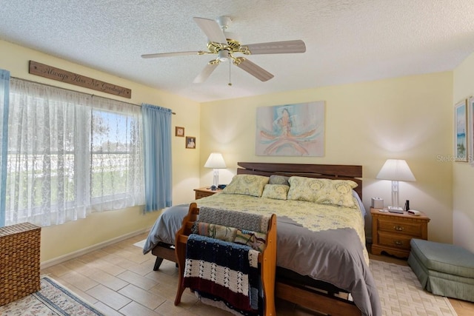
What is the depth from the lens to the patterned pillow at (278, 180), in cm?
350.1
